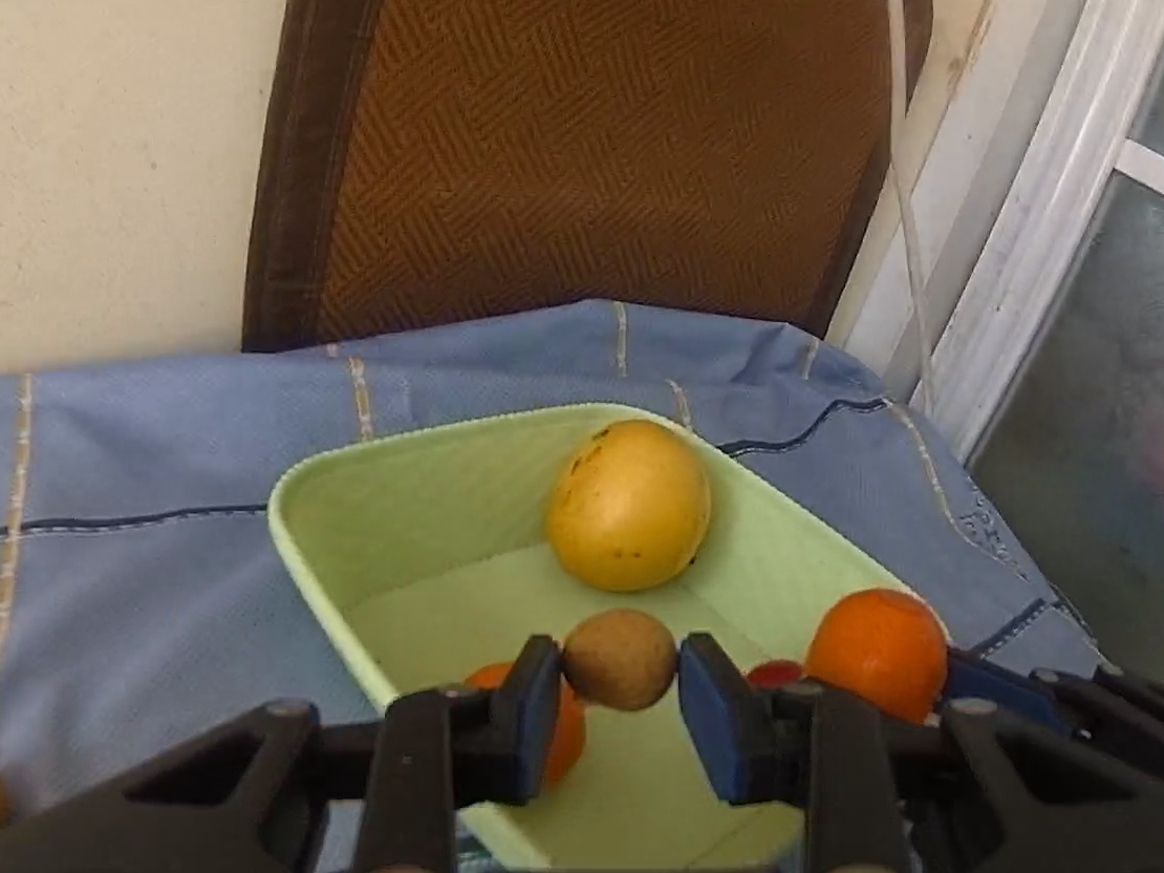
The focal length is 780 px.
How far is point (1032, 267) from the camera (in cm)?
45.1
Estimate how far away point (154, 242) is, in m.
0.287
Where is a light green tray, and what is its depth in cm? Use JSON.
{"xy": [415, 548], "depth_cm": 26.1}
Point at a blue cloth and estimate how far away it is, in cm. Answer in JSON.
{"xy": [148, 614], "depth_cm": 21.1}
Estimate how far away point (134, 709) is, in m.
0.183
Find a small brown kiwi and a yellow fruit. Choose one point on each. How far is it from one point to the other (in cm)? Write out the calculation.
Small brown kiwi: pixel (620, 657), depth ≈ 14.3 cm
Yellow fruit: pixel (631, 501), depth ≈ 25.8 cm
Offset across the image ≈ 2.5 cm
Depth offset = 25.8 - 14.3 = 11.5 cm
Total distance = √(offset across the image² + depth offset²) = √(2.5² + 11.5²) = 11.8 cm
